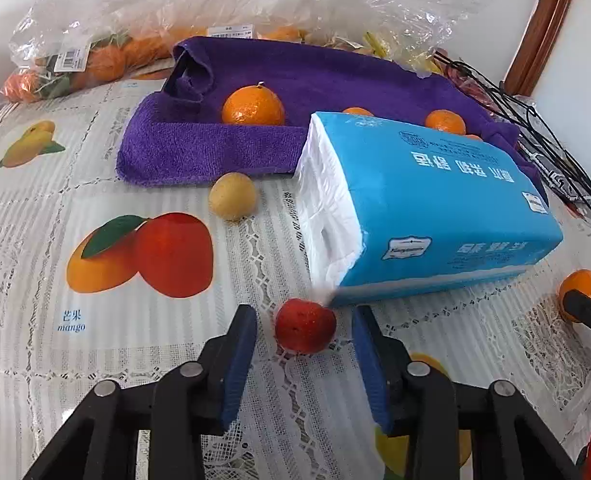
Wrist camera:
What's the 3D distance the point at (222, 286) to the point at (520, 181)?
roughly 18.4 cm

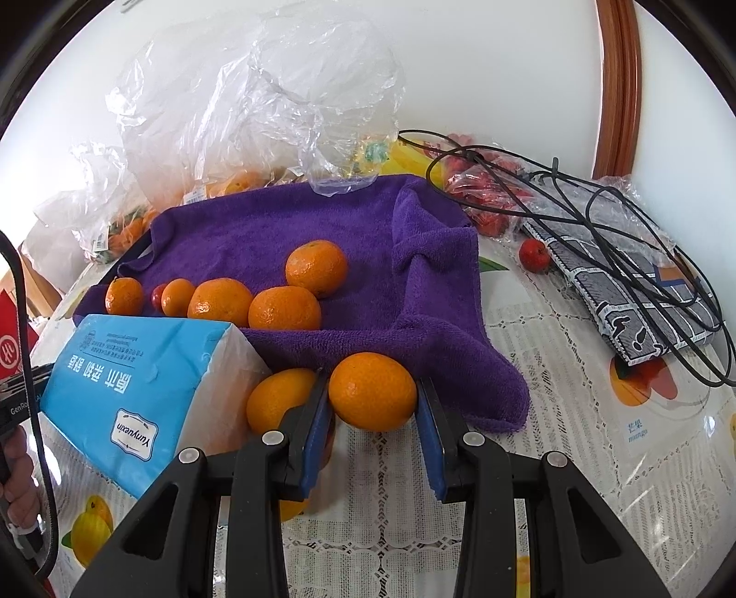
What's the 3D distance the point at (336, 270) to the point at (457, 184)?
roughly 16.4 cm

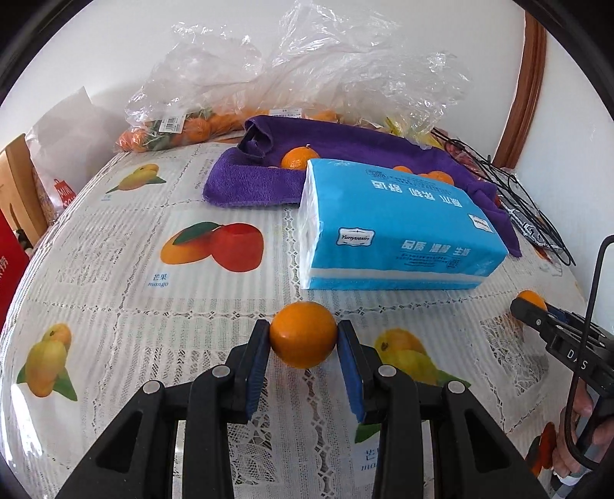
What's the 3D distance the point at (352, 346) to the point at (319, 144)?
roughly 32.5 cm

